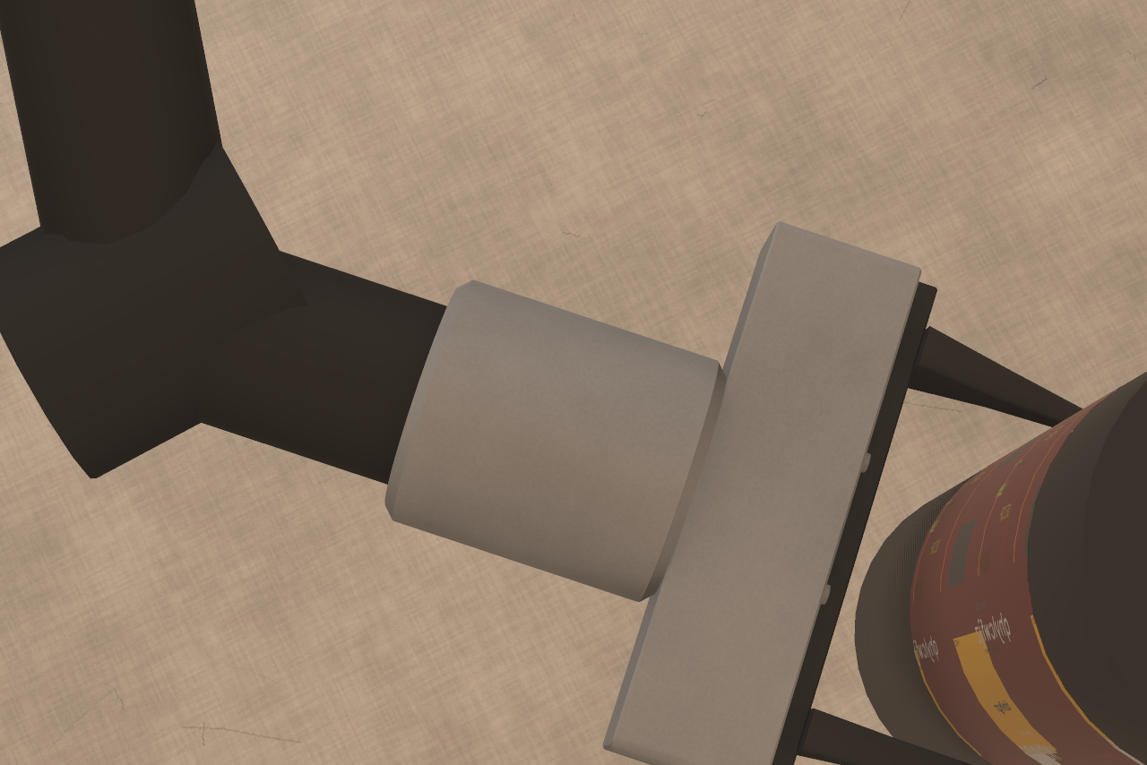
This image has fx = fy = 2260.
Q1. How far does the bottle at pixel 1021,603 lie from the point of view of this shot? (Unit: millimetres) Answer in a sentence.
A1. The depth is 453 mm.

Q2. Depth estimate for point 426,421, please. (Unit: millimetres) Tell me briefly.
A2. 532 mm from the camera.

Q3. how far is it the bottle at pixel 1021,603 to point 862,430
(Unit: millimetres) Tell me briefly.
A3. Approximately 106 mm.

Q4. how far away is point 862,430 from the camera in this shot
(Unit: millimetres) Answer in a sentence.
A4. That's 551 mm.

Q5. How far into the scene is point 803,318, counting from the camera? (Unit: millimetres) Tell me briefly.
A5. About 555 mm.

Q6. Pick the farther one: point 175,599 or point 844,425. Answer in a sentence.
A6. It's point 175,599.

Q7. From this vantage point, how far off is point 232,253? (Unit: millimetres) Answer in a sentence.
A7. That's 535 mm.

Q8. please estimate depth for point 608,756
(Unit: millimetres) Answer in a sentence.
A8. Its depth is about 842 mm.

